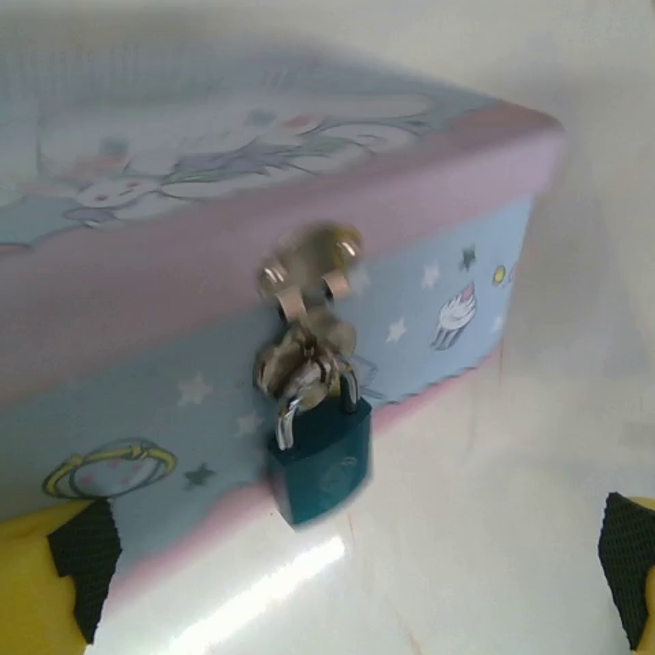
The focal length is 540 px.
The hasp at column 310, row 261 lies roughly 2in from the fingertips.
